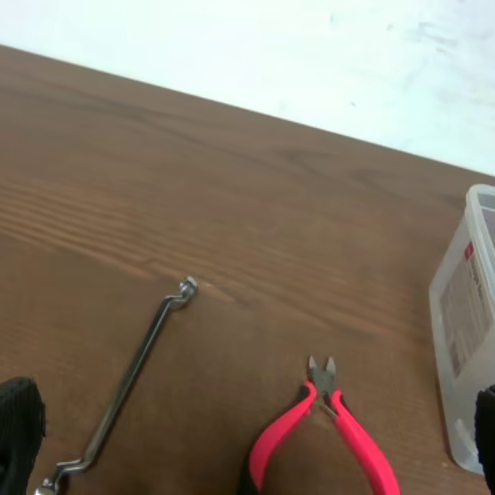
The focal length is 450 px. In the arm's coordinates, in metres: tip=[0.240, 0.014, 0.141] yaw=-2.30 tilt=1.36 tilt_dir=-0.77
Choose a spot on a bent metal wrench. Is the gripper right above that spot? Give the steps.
Bent metal wrench: pixel (138, 365)
Going straight down, the gripper lands: below the picture
Offset right in the picture ≈ -0.047 m
Offset up in the picture ≈ 0.115 m
Picture right, in the arm's axes = (cos(yaw), sin(yaw)) = (cos(-2.30), sin(-2.30)) = (-0.666, -0.746)
Picture up, in the arm's axes = (-sin(yaw), cos(yaw)) = (0.746, -0.666)
Move = offset right · picture right + offset up · picture up = -0.047 · (-0.666, -0.746) + 0.115 · (0.746, -0.666) = (0.117, -0.042) m
Target = tip + move = (0.240, 0.014) + (0.117, -0.042) = (0.357, -0.028) m
Length of the move = √(0.117² + (-0.042)²) = 0.124 m
Lined up (within 0.02 m)? 0.124 ≥ 0.02, so no
